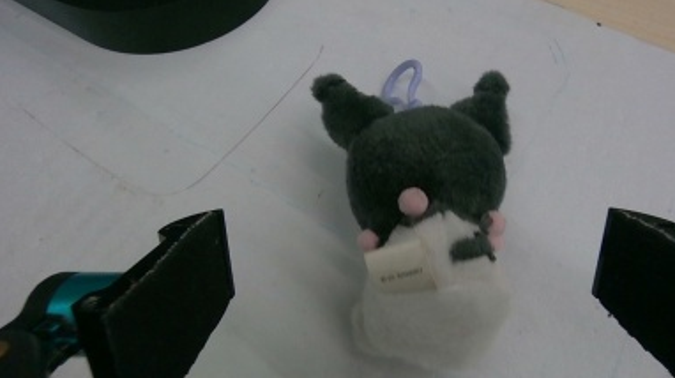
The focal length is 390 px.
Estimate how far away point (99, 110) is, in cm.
21.4
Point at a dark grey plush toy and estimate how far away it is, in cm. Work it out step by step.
Position in the image: (426, 151)
Edge pixels: (347, 167), (502, 164)
Size in pixels = √((502 - 347)² + (167 - 164)²) = 155 px
Real size ≈ 6.0 cm
Depth = focal length × real size / size in pixels = 390 × 6.0 / 155 = 15.1 cm
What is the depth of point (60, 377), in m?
0.155
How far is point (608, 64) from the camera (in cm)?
22.4
